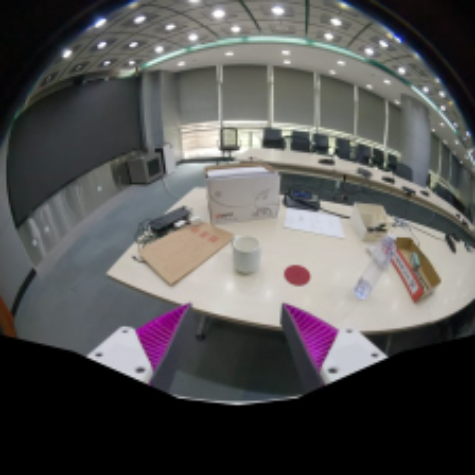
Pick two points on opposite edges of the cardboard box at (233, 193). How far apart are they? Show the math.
Physical span: about 30.9 cm
Endpoints: (209, 196), (279, 188)
Apparent span = sqrt((279 - 209)^2 + (196 - 188)^2) = 70 px
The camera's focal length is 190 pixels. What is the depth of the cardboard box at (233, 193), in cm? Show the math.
Distance from the camera = focal length * physical span / apparent span = 190 * 30.9 / 70 = 83.9 cm
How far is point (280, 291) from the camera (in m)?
0.539
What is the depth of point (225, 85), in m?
3.873
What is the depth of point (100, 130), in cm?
236.3
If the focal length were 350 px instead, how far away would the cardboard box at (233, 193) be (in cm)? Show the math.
Distance from the camera = focal length * physical span / apparent span = 350 * 30.9 / 70 = 154.5 cm
